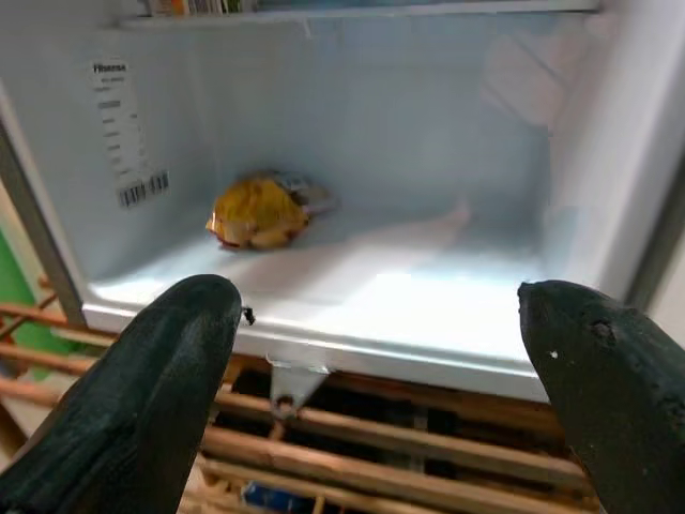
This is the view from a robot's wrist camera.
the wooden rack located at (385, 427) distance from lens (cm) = 27.5
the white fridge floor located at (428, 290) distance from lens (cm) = 32.7
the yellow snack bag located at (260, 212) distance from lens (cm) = 38.1
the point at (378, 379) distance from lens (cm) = 31.4
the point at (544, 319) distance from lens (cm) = 8.9
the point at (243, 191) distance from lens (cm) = 39.1
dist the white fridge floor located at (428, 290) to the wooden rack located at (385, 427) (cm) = 10.5
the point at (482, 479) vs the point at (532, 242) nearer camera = point at (482, 479)
